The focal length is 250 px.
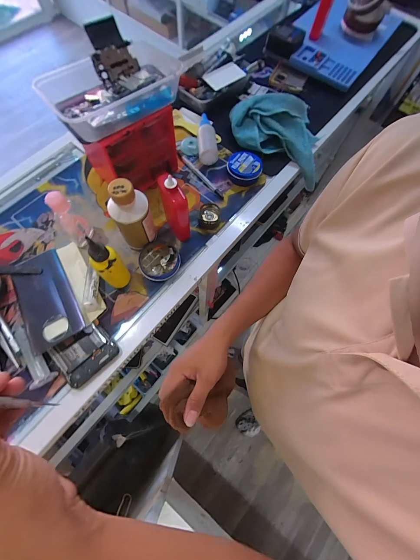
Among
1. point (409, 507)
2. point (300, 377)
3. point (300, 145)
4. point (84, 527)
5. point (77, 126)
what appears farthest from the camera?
point (300, 145)

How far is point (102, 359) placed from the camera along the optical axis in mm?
345

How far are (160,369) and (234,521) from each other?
2.438 feet

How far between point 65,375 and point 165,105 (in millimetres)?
393

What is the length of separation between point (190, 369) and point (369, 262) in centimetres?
28.0

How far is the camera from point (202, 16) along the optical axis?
1449 millimetres

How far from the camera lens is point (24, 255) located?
1.307 feet

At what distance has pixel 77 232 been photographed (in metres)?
0.381

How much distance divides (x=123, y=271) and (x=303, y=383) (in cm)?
27.4

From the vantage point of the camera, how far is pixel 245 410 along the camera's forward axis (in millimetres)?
1248

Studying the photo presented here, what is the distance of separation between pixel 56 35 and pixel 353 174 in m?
2.731

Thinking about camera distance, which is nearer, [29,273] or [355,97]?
[29,273]

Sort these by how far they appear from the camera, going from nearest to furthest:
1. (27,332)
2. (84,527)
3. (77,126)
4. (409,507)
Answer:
(409,507), (84,527), (77,126), (27,332)

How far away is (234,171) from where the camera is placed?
0.453 meters

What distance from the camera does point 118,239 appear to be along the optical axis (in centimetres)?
42.2

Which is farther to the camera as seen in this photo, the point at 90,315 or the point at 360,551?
the point at 90,315

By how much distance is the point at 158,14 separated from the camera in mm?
1440

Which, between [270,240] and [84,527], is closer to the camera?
[84,527]

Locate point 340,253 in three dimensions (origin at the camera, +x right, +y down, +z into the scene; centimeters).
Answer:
(12.6, -2.5, 24.1)

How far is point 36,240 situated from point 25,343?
17.1 centimetres

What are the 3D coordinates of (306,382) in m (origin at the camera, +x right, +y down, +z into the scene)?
(0.101, 0.106, 0.259)

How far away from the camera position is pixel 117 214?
1.084 feet

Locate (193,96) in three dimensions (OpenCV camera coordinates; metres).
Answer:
(-0.034, -0.373, 0.506)
